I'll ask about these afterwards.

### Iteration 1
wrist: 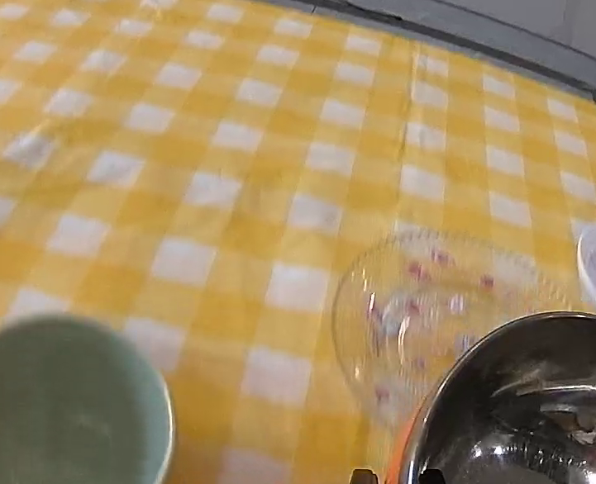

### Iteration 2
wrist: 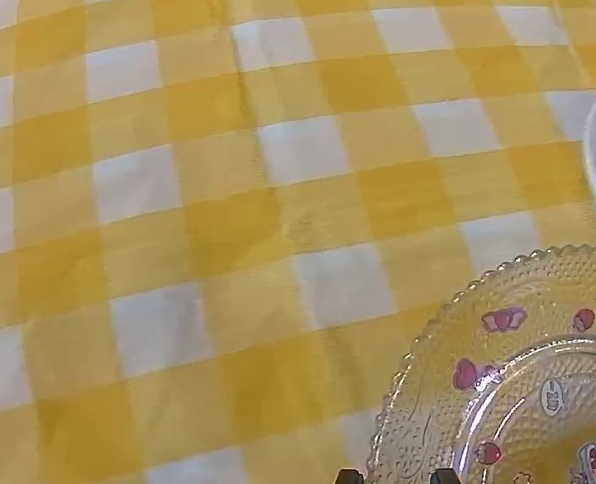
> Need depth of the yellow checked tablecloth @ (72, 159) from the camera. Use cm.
22.2 cm
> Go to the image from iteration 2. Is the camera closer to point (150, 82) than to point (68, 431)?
no
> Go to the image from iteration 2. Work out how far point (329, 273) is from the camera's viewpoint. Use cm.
21.0 cm
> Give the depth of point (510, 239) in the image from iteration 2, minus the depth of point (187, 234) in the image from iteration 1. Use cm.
-12.1 cm
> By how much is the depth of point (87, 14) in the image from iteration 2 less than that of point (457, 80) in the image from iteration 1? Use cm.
26.0 cm
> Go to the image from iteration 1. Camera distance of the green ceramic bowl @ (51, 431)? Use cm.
23.9 cm
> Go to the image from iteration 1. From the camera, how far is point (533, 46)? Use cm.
155.0 cm
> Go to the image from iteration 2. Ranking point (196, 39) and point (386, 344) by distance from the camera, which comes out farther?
point (196, 39)
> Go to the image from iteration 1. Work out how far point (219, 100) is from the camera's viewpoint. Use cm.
43.2 cm
